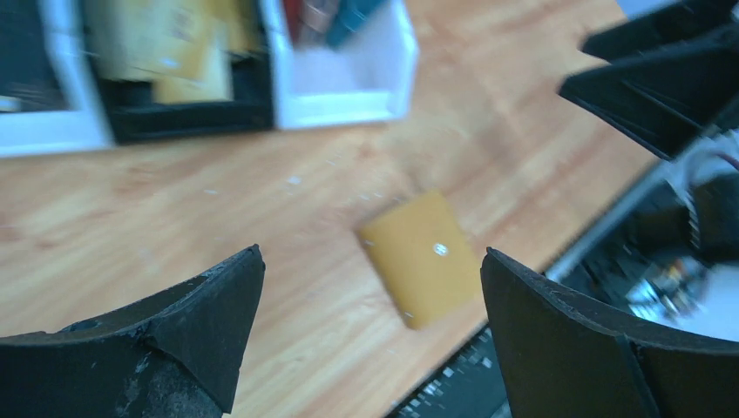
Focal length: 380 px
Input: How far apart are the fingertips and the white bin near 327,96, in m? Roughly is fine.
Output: around 0.21 m
